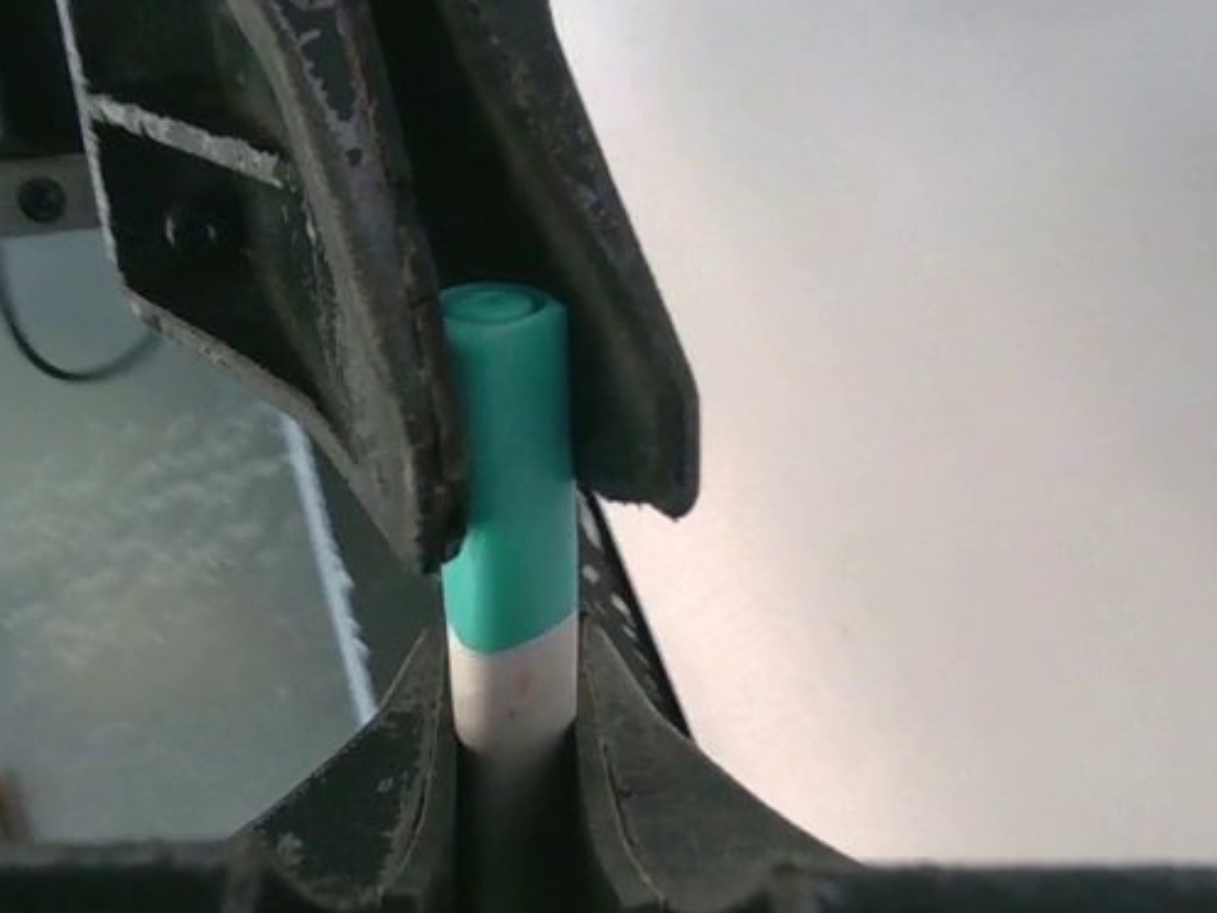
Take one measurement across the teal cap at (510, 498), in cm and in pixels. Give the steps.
Real size ~ 3.2 cm
Edge pixels: (510, 285), (510, 646)
Size in the image = 646 - 285 = 361 px
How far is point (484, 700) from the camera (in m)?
0.098
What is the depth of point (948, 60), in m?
0.353
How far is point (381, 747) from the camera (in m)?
0.097
